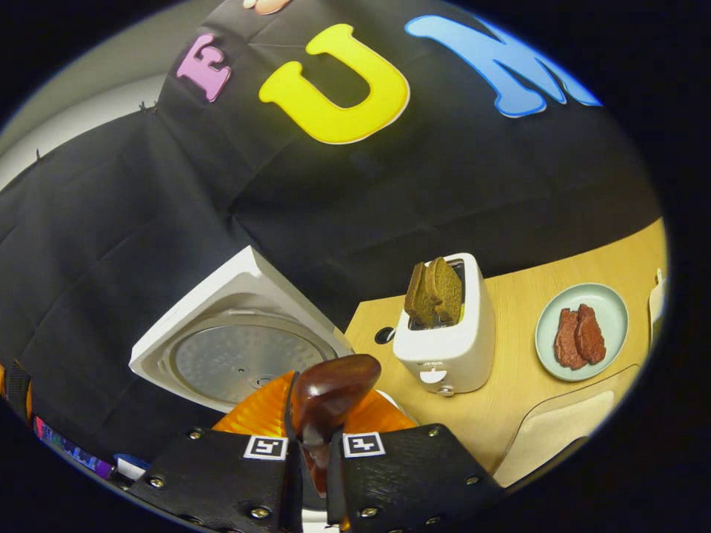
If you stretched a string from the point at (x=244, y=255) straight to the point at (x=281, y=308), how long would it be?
53 millimeters
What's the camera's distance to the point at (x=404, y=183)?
427 millimeters
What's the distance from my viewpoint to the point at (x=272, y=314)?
173 millimeters
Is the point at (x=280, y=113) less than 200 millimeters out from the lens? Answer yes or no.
No
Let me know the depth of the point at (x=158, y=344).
146 millimeters
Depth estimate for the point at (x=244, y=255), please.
160 millimeters
